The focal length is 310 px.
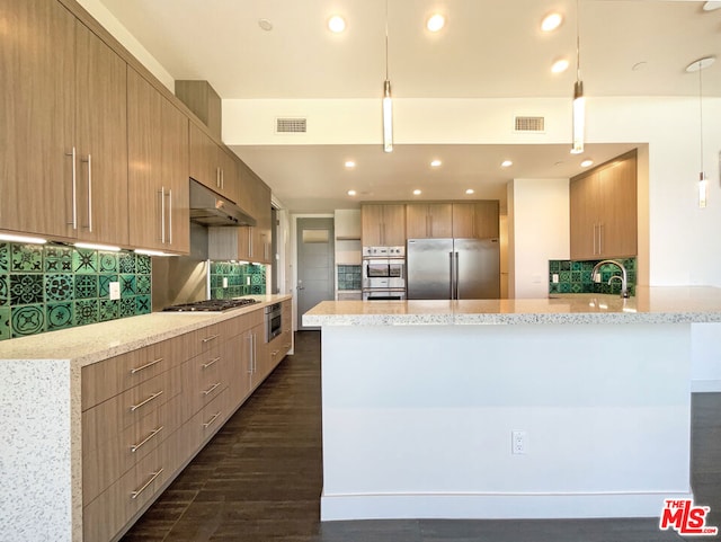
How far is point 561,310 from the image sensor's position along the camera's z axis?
4.54 feet

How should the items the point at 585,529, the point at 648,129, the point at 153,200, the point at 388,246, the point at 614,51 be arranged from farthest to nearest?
the point at 388,246, the point at 648,129, the point at 614,51, the point at 153,200, the point at 585,529

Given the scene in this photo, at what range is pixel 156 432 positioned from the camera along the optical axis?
153 cm

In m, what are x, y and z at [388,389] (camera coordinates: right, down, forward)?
(0.14, 0.58, 1.53)

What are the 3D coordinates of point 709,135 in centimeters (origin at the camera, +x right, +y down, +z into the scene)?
(331, -128, 295)

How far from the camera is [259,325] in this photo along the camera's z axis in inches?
122

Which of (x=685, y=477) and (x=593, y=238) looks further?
(x=593, y=238)

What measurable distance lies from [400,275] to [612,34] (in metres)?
3.61

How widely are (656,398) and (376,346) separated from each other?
140cm

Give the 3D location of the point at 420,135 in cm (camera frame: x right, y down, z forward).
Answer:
(56, -125, 286)

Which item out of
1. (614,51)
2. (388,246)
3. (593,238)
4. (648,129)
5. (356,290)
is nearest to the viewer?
(614,51)

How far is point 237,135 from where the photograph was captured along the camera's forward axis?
9.33 feet

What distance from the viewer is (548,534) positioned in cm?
142

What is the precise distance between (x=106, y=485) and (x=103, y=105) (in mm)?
1712

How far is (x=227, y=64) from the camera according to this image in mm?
2385

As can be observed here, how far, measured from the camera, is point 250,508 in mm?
1606

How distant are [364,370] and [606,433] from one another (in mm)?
1236

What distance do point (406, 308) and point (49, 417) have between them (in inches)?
55.6

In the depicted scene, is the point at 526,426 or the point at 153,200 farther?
the point at 153,200

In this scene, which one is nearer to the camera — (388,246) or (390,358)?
(390,358)

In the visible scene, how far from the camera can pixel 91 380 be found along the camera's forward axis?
1167mm

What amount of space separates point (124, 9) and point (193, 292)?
81.3 inches

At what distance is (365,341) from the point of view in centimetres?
152
